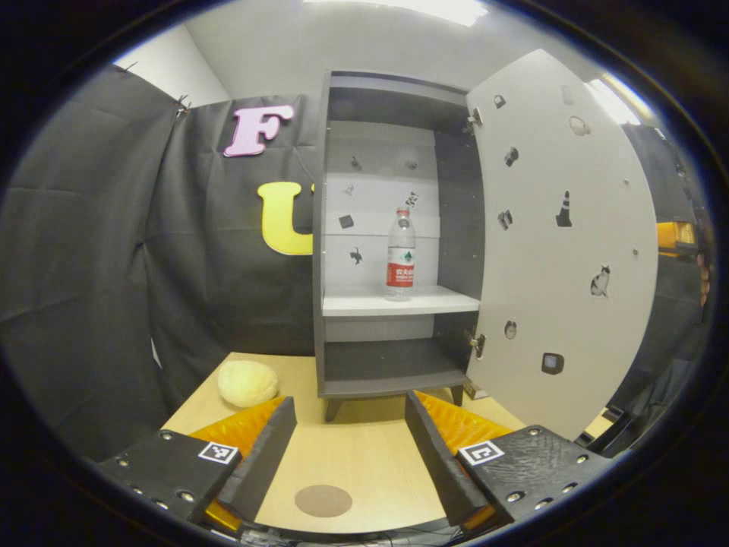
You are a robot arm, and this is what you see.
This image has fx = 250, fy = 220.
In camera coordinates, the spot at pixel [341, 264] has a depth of twenty-three centimetres.
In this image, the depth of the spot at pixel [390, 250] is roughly seventeen centimetres.
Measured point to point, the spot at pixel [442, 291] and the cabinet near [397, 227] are nine centimetres apart.
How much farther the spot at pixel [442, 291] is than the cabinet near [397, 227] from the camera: five centimetres.
